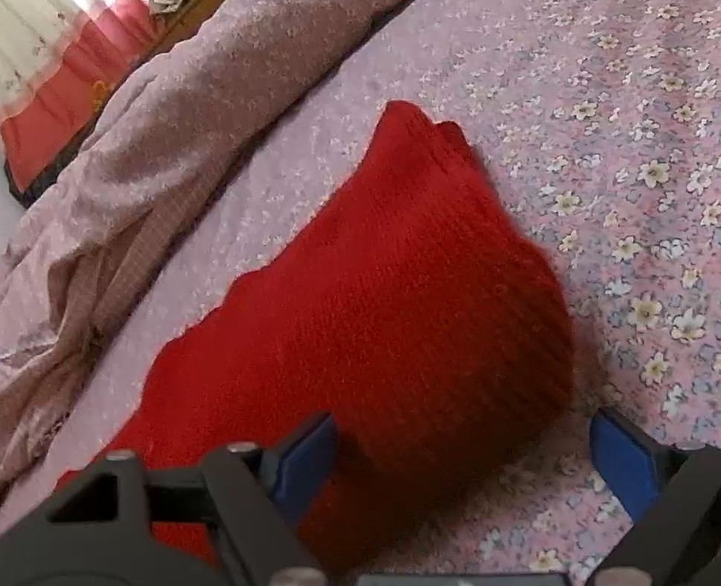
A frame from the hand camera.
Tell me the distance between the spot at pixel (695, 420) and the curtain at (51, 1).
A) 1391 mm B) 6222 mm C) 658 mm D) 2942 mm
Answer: D
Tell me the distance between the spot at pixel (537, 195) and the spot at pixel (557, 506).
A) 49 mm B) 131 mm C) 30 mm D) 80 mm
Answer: B
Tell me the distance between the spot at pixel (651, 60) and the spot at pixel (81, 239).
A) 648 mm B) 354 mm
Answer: A
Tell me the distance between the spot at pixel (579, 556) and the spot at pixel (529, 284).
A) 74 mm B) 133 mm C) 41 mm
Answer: A
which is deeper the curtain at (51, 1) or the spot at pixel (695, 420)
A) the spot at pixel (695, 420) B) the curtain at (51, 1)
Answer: B
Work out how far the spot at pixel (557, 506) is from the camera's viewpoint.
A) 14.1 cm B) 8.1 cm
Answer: A
